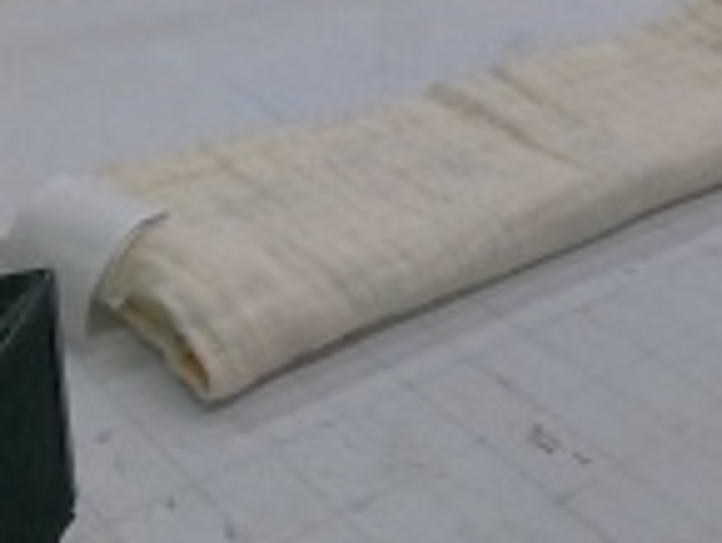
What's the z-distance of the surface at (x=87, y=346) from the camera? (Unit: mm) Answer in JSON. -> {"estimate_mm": 258}
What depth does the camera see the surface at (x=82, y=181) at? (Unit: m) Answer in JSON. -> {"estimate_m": 0.275}
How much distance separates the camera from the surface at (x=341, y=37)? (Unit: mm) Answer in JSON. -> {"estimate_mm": 457}
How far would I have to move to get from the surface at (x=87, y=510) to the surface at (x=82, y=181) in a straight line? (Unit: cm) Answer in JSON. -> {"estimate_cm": 9.6}
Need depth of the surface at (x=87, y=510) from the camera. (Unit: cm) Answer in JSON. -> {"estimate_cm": 21.2}
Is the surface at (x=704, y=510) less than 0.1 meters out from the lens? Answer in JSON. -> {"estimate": false}
